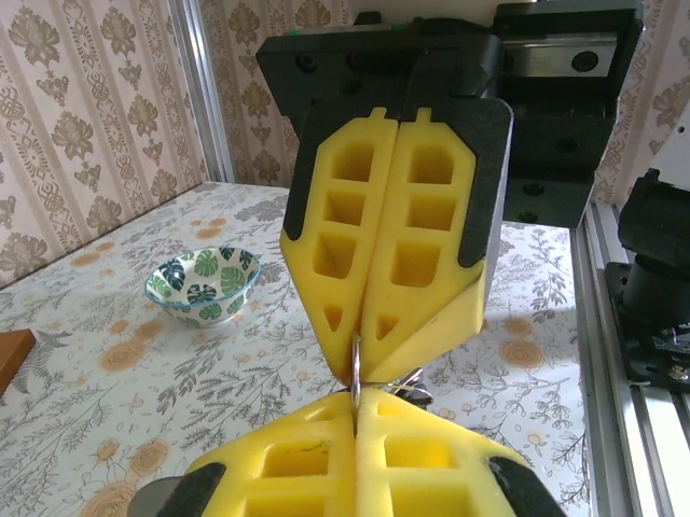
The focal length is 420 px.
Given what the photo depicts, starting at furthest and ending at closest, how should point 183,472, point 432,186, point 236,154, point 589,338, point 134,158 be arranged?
point 236,154 → point 134,158 → point 589,338 → point 183,472 → point 432,186

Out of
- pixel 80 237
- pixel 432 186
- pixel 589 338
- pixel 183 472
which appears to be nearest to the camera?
pixel 432 186

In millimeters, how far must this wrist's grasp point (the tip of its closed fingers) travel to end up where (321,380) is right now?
304

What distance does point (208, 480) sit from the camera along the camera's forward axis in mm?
60

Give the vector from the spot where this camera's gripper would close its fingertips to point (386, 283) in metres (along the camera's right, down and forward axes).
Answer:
(0.007, -0.029, 0.002)

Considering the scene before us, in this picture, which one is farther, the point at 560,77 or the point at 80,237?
the point at 80,237

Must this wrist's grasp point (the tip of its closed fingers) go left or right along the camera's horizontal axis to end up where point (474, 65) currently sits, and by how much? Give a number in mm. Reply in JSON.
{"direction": "right", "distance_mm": 29}

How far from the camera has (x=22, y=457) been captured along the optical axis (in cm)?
33.4

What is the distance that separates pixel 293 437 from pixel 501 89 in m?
0.11

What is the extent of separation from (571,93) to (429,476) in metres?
0.11

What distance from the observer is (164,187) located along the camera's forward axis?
819 millimetres

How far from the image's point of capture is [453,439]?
0.07m

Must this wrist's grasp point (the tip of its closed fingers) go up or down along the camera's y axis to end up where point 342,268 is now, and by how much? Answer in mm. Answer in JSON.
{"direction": "up", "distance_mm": 32}

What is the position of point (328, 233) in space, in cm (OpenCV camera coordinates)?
(-0.5, -0.6, 10.3)

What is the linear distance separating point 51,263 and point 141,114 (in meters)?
0.30

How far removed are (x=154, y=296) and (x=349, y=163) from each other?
0.39m

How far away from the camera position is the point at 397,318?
0.09 meters

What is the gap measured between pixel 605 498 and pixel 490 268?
0.922ft

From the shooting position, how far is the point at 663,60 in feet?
1.83

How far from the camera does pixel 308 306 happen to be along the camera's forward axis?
101mm

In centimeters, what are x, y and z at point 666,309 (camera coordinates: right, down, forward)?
(29.6, 4.7, 38.7)

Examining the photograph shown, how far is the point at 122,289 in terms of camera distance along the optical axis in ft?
1.79

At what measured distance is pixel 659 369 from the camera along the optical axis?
14.17 inches

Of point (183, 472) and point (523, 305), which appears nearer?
point (183, 472)

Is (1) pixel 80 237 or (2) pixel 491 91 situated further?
(1) pixel 80 237

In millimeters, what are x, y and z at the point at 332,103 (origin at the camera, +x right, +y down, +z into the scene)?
(-4, -42, 112)

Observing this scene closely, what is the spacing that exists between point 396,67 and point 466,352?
13.38 inches
